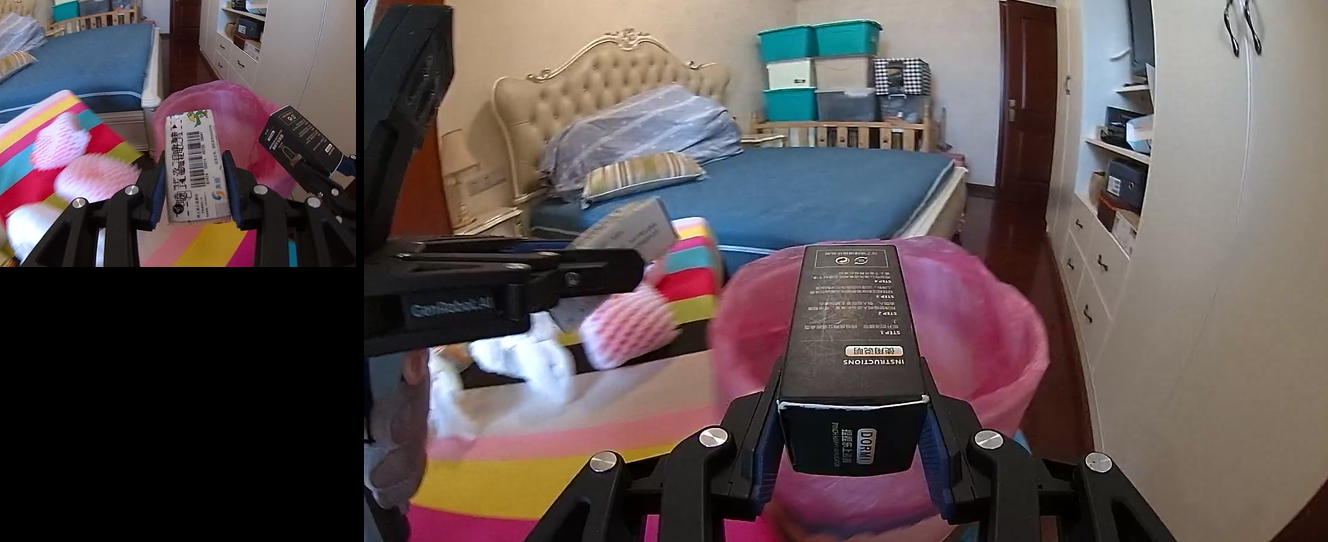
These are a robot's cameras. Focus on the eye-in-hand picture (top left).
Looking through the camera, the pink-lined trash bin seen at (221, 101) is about 36.7 centimetres away.
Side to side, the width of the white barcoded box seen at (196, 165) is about 3.3 centimetres.
